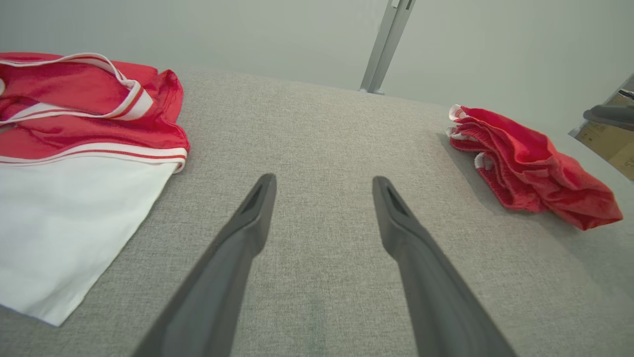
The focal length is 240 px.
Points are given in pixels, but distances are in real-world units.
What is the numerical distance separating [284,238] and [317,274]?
0.036m

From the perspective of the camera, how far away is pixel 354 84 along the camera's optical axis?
0.699 meters

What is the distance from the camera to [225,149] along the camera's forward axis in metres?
0.231

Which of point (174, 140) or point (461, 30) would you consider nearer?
point (174, 140)

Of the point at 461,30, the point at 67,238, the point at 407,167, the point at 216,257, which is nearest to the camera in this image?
the point at 216,257

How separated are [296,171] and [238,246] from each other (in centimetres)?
15.8

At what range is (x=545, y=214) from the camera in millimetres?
265

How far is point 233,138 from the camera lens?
0.246m

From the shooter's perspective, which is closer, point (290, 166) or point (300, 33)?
point (290, 166)

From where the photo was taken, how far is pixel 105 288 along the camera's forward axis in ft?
0.445

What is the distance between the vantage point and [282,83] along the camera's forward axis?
1.206ft

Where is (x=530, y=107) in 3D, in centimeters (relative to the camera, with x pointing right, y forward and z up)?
(80.2, 85.7, 24.2)

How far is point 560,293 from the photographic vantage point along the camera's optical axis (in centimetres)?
19.9

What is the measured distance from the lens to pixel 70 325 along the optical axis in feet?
0.395

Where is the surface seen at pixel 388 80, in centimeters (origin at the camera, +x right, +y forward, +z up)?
(22.6, 74.2, 28.6)

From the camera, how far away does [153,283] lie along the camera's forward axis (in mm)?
144

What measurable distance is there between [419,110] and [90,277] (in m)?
0.430

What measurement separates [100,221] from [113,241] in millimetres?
16

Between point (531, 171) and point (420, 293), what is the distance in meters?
0.277

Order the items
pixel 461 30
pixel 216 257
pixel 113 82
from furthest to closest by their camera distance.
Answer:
pixel 461 30
pixel 113 82
pixel 216 257

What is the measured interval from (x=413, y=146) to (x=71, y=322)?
339mm

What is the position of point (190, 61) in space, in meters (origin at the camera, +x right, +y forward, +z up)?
(-0.291, 0.554, 0.260)

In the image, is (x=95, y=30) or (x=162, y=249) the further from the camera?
(x=95, y=30)
